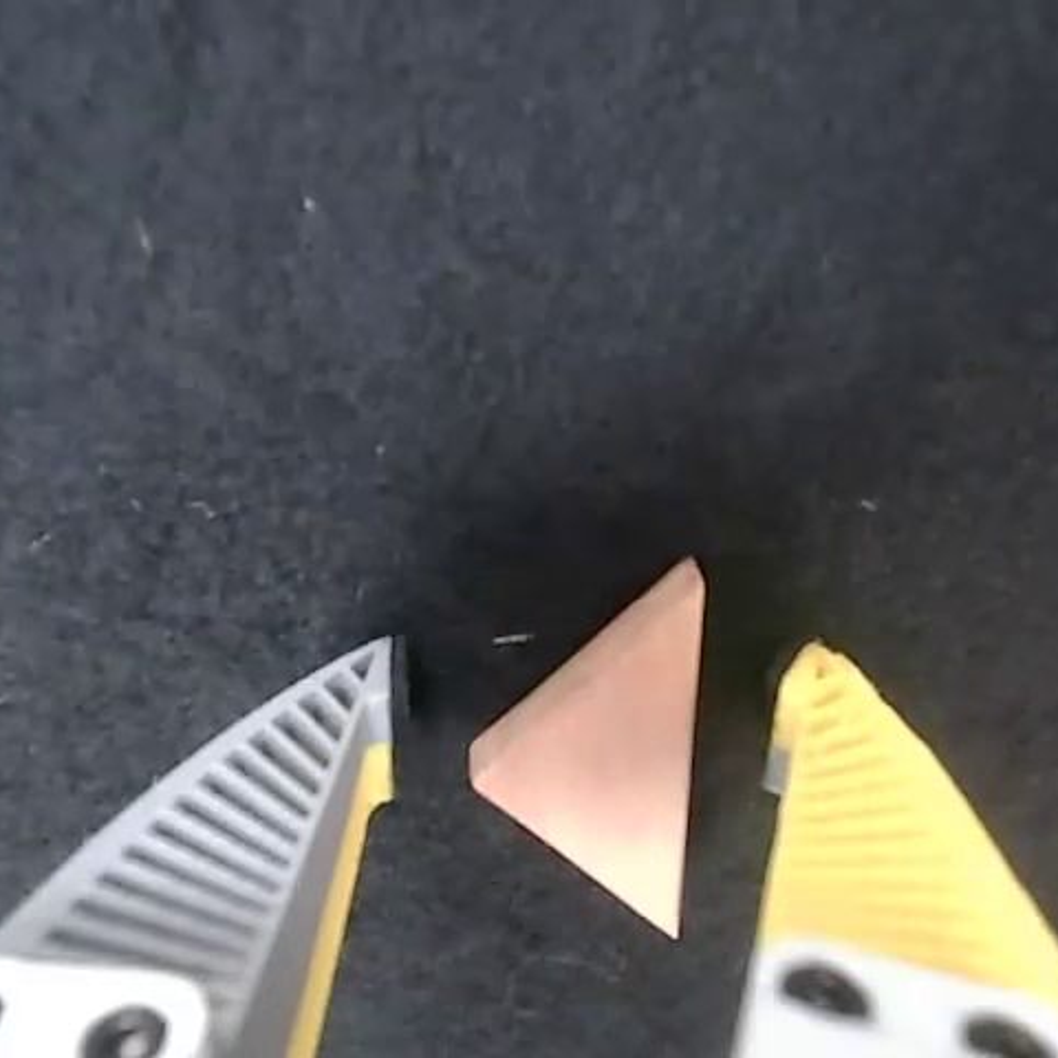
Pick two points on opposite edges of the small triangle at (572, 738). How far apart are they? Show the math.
Physical span ≈ 2.6 cm
Opposite edges: (483, 732), (692, 748)
Span in the image = √((692 - 483)² + (748 - 732)²) = 210 px
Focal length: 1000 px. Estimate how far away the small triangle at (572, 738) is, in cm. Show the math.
Depth = focal length × physical span / span in the image = 1000 × 2.6 / 210 = 12.4 cm
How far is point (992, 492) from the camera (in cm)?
11.2
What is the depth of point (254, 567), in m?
0.117
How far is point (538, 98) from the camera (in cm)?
9.5
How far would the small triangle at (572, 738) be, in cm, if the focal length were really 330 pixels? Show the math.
Depth = focal length × physical span / span in the image = 330 × 2.6 / 210 = 4.1 cm
